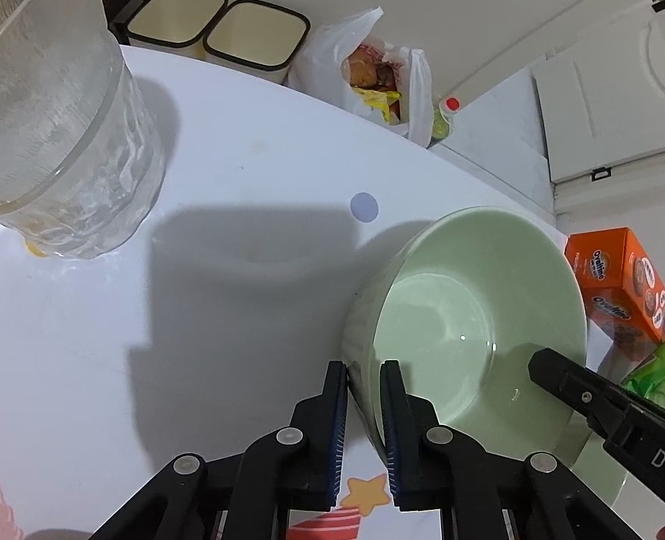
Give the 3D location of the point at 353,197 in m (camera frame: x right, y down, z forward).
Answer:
(0.010, -0.035, 0.162)

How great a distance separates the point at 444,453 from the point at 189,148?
154 millimetres

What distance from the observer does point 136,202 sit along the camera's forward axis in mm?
121

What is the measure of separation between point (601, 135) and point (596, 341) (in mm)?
1252

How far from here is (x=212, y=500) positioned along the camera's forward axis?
0.207ft

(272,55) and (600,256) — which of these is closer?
(600,256)

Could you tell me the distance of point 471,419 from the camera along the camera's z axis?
153 millimetres

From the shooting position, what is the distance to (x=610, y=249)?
0.555ft

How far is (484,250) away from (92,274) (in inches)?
7.00

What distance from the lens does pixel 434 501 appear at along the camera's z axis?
60 millimetres

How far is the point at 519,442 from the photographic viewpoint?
0.126 metres

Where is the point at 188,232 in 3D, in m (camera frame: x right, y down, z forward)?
(-0.063, -0.017, 0.138)

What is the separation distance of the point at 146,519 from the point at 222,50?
0.802 meters

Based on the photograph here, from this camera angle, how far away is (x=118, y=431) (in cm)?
11.8

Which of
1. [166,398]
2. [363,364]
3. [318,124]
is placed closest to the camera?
[363,364]

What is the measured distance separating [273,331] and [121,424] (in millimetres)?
86

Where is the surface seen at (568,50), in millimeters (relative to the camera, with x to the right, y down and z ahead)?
(1108, -1105, 1085)

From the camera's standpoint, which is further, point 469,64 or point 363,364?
point 469,64

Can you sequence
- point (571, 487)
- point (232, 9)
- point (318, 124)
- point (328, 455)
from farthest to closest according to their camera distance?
point (232, 9)
point (318, 124)
point (328, 455)
point (571, 487)

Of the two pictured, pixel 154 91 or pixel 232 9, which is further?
pixel 232 9

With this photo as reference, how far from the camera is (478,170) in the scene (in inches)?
42.52

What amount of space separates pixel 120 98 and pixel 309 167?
0.095 m

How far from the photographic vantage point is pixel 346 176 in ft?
0.530
